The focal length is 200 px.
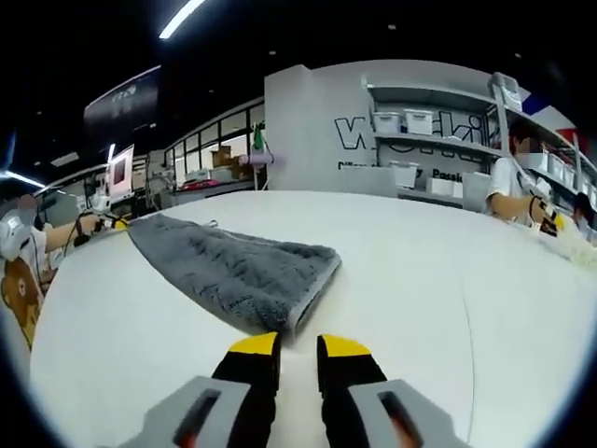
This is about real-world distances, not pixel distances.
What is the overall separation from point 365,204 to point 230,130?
453.8 cm

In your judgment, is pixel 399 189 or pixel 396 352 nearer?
pixel 396 352

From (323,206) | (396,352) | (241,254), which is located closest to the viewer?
(396,352)

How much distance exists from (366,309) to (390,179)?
145.3cm

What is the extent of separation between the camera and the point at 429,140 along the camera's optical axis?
1344 millimetres

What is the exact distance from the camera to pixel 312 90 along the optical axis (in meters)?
2.228

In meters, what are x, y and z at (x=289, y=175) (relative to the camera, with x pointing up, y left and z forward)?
(0.966, 0.157, 2.835)

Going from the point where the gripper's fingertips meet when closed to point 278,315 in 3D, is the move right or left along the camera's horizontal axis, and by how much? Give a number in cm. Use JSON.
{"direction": "left", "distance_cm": 2.8}

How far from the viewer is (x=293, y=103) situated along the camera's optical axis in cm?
240.1

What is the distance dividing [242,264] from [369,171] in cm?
140.3

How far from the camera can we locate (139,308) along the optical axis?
166 millimetres

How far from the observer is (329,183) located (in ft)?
8.758

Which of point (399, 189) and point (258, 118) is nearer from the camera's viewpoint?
point (399, 189)

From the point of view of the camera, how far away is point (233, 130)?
3901 mm

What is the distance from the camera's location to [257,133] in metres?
2.387

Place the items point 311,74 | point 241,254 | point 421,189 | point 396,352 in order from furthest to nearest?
point 311,74, point 421,189, point 241,254, point 396,352

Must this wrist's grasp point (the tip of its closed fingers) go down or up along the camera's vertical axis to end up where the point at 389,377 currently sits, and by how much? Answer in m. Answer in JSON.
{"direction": "down", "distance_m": 0.040}

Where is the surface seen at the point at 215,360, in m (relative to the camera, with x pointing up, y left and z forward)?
(-0.094, 0.066, 0.121)

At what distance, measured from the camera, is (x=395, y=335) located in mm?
138

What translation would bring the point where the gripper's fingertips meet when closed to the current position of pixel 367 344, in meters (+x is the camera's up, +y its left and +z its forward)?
(-0.028, -0.043, 0.007)

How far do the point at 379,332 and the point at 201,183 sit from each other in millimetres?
2831

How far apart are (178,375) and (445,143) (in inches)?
85.24

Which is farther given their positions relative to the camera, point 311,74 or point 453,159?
point 311,74

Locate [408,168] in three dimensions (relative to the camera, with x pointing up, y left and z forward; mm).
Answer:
(751, -1129, 1727)

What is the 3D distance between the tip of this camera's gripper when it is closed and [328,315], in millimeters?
49

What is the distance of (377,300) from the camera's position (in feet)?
0.613

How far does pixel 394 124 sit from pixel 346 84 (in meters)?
1.130
